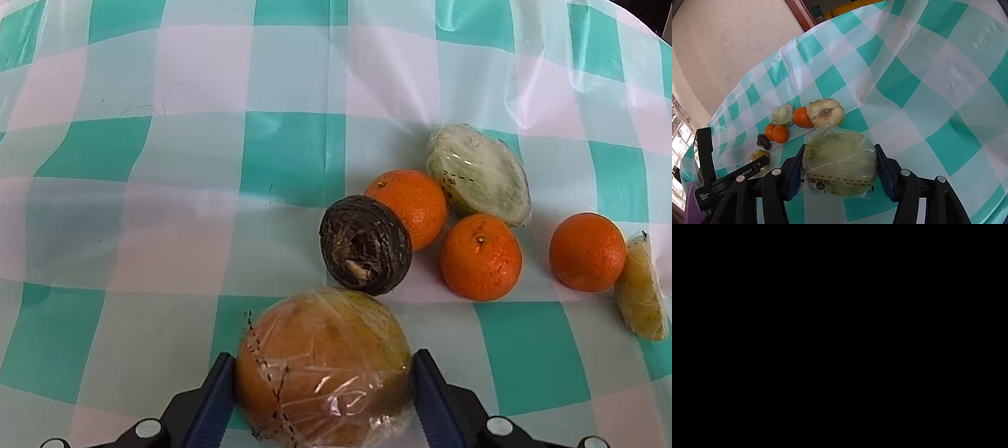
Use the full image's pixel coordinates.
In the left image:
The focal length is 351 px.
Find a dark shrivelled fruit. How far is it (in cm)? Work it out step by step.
Pixel: (364, 252)
Edges: (320, 226), (410, 264)
Size in pixels = √((410 - 320)² + (264 - 226)²) = 98 px
True size ≈ 3.9 cm
Distance from the camera = focal length × true size / size in pixels = 351 × 3.9 / 98 = 14.0 cm
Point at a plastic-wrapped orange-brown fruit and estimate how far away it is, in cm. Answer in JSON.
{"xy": [321, 372], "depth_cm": 9.8}
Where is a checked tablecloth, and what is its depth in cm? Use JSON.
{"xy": [156, 127], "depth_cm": 17.3}
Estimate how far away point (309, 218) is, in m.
0.178
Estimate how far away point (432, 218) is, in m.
0.144
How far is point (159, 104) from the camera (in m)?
0.172
